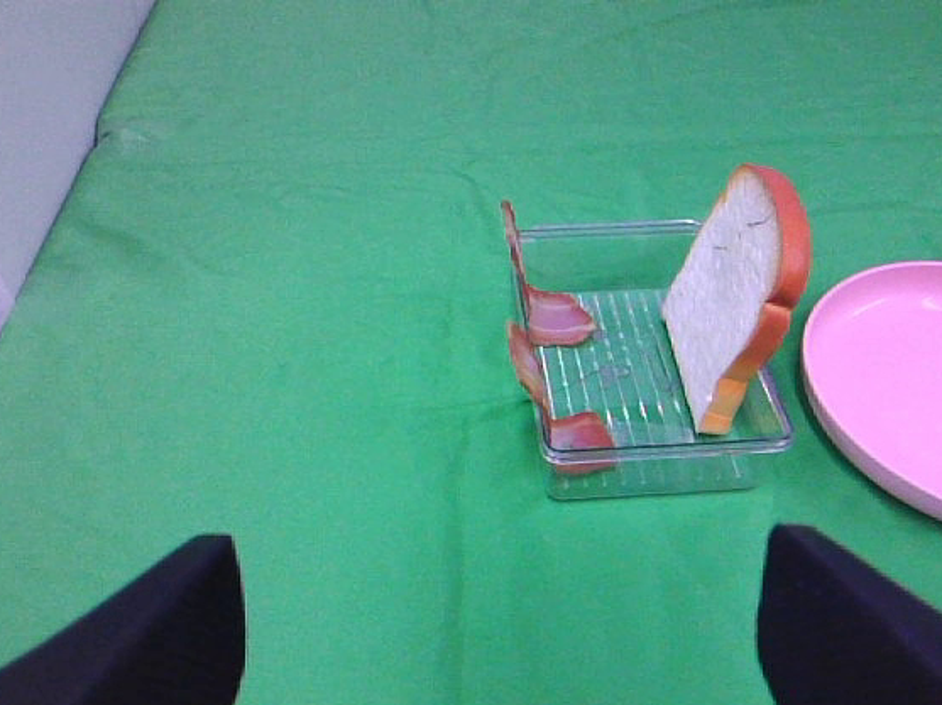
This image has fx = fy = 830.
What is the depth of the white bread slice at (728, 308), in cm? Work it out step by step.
True size ≈ 13.5 cm
Opposite edges: (686, 394), (790, 185)
Apparent size = sqrt((790 - 686)^2 + (394 - 185)^2) = 233 px
Distance from the camera = focal length * true size / apparent size = 830 * 13.5 / 233 = 48.1 cm
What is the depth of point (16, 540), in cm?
43.8
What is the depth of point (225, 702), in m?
0.113
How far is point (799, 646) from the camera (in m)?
0.109
